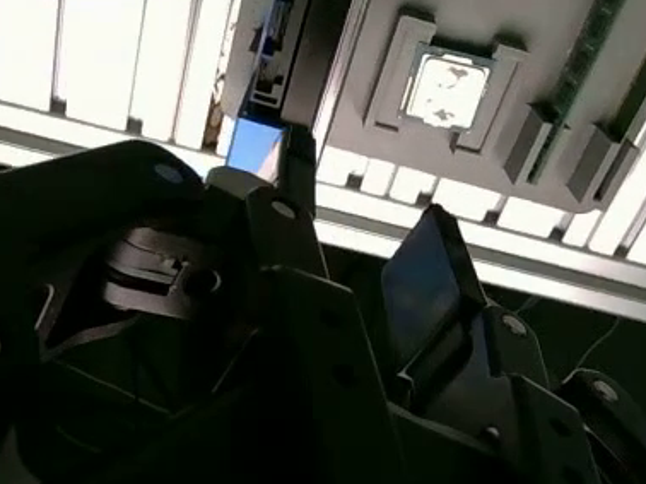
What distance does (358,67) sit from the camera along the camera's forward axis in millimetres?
327

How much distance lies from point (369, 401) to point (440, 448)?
0.015 meters

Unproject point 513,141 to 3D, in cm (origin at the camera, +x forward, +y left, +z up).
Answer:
(34.3, -9.6, 5.1)

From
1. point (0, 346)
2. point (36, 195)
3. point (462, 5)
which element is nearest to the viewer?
point (0, 346)

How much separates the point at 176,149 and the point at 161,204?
0.881ft

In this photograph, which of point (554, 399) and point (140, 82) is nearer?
point (554, 399)

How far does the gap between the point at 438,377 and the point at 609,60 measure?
257 millimetres

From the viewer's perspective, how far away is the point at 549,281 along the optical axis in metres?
0.399

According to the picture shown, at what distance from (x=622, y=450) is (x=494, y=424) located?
0.085ft

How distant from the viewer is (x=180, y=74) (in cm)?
33.9

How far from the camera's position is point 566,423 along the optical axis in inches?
3.79

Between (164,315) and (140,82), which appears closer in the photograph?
(164,315)

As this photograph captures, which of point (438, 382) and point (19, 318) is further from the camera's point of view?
point (438, 382)

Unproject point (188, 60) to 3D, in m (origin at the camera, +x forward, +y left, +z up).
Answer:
(0.336, 0.067, 0.090)

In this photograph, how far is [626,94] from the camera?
13.17 inches

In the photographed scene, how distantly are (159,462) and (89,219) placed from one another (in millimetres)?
37

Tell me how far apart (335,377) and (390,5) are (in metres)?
0.265

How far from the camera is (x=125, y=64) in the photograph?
337mm

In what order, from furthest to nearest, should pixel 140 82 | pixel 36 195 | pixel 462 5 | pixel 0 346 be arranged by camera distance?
pixel 140 82 → pixel 462 5 → pixel 36 195 → pixel 0 346

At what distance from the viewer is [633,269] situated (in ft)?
1.298

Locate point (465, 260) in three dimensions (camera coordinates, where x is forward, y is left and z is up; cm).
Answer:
(14.1, -3.0, -0.4)

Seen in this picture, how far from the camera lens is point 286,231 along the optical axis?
110 mm

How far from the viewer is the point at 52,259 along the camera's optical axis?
0.275 feet
